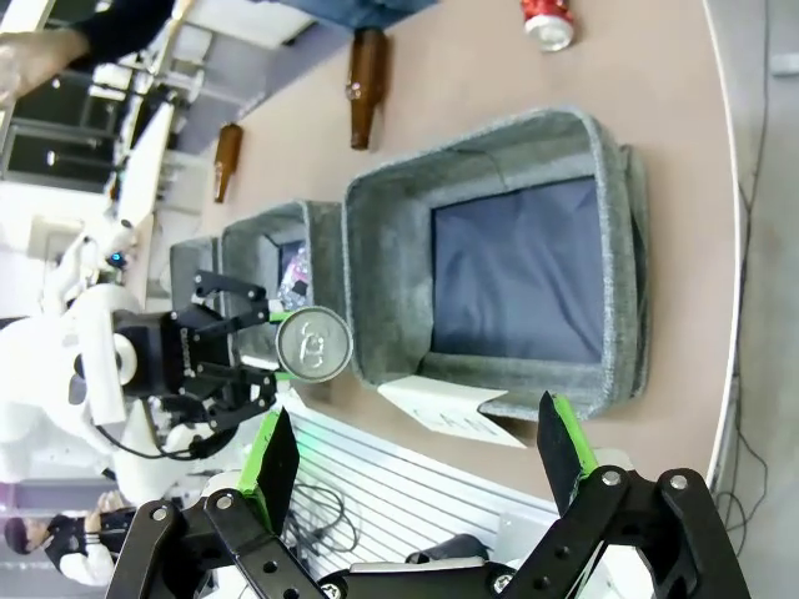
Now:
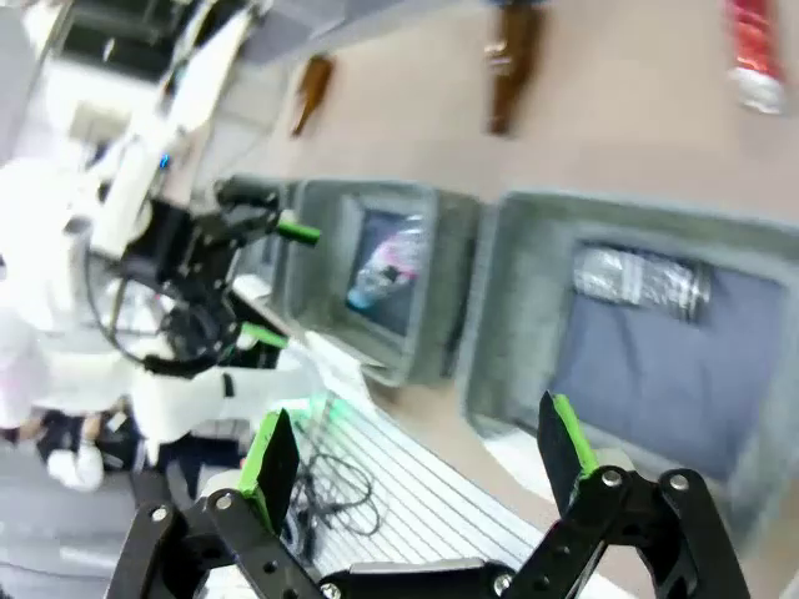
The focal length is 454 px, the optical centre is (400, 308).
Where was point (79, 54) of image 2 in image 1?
[25, 171]
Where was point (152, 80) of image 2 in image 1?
[98, 187]
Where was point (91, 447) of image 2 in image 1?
[97, 544]
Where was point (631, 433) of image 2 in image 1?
[508, 353]
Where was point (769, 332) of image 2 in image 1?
[596, 220]
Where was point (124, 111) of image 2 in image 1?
[77, 221]
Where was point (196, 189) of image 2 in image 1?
[150, 281]
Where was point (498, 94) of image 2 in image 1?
[354, 115]
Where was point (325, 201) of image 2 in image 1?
[243, 247]
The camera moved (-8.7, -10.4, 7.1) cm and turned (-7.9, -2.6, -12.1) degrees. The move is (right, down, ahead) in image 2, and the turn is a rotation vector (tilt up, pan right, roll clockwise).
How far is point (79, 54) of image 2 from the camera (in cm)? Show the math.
Same point in image 1: (25, 171)
Lens distortion: too large to triangulate
Estimated depth ~ 360.9 cm
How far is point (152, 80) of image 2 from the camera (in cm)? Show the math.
Same point in image 1: (98, 187)
Lens distortion: too large to triangulate
Estimated depth ~ 427.1 cm
